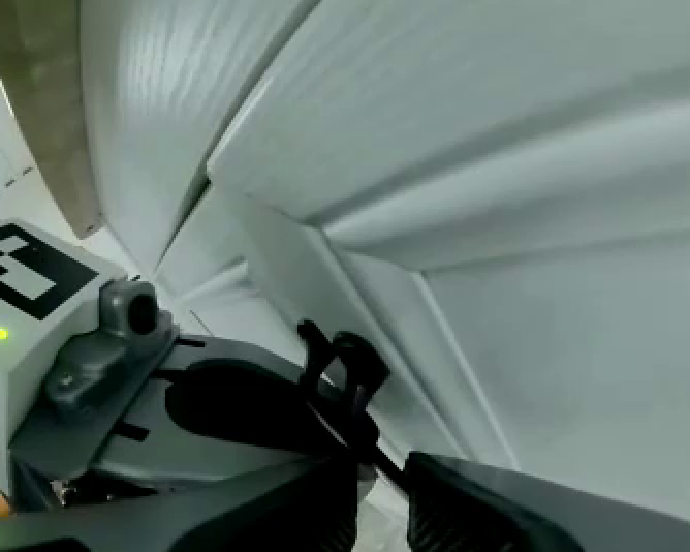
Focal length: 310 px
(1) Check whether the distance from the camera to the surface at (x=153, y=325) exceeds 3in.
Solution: Yes
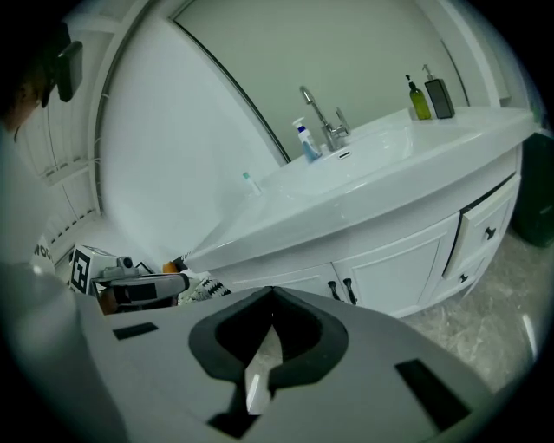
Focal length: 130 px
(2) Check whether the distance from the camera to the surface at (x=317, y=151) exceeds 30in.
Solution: No
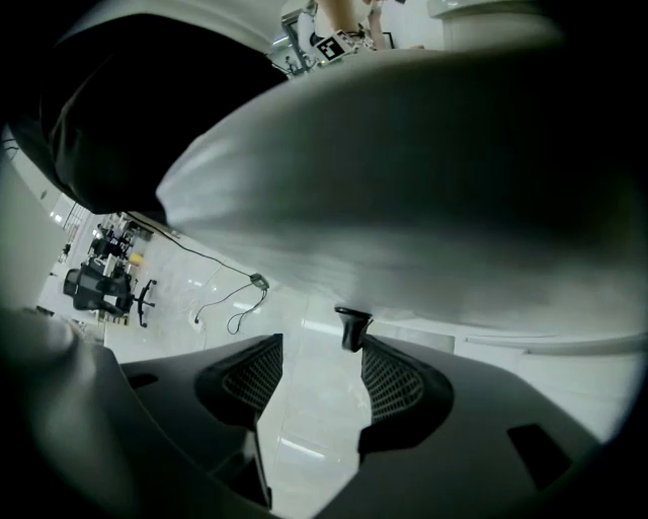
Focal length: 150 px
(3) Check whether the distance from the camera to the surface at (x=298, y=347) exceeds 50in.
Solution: No
